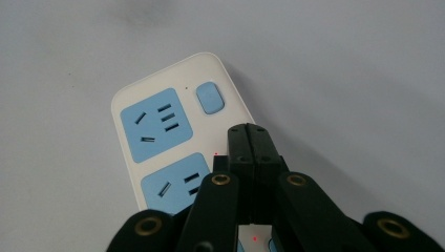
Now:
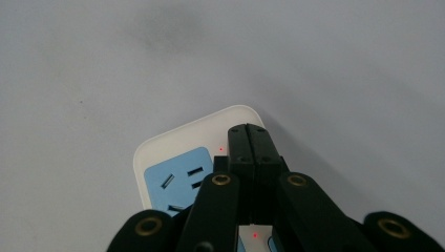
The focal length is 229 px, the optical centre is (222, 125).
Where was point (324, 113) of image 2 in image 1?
[285, 63]
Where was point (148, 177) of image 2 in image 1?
[124, 117]
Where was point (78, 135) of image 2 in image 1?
[66, 102]
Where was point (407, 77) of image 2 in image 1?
[358, 26]
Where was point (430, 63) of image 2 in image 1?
[378, 13]
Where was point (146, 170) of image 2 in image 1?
[122, 111]
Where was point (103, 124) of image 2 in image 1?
[89, 90]
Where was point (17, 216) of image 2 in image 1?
[13, 175]
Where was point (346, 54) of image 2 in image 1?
[304, 12]
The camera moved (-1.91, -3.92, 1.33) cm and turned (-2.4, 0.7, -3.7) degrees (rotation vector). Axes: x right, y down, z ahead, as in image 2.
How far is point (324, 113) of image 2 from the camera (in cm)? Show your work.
In image 1: (285, 63)
Lens distortion: small
Without the rotation = (285, 63) rotated by (2.4, -0.7, 3.7) degrees = (287, 57)
Parallax in y = 57 - 113 = -56 px
Pixels from centre = 57 - 125 = -68 px
Depth = (focal length * move down - pixels from centre * move ahead) / parallax = (229 * (-3.92) - (-68) * 1.33) / (-56) = (-897.68 - (-90.44)) / (-56) = -807.24 / (-56) = 14.4 cm
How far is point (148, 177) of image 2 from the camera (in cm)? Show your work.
In image 1: (124, 117)
Lens distortion: small
Without the rotation = (124, 117) rotated by (2.4, -0.7, 3.7) degrees = (121, 101)
Parallax in y = 101 - 177 = -76 px
Pixels from centre = 101 - 125 = -24 px
Depth = (focal length * move down - pixels from centre * move ahead) / parallax = (229 * (-3.92) - (-24) * 1.33) / (-76) = (-897.68 - (-31.92)) / (-76) = -865.76 / (-76) = 11.4 cm
